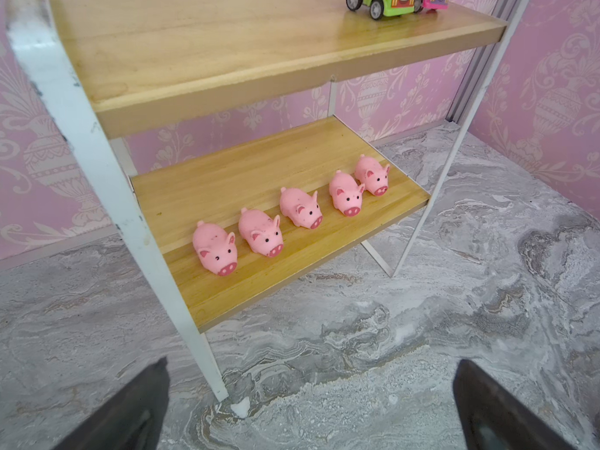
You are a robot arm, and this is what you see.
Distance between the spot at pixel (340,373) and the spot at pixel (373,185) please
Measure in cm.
22.3 cm
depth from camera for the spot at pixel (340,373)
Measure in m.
0.375 m
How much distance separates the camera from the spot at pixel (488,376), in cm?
8.3 cm
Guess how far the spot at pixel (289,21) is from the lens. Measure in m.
0.179 m
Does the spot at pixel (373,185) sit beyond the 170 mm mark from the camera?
yes
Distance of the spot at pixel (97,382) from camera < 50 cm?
yes
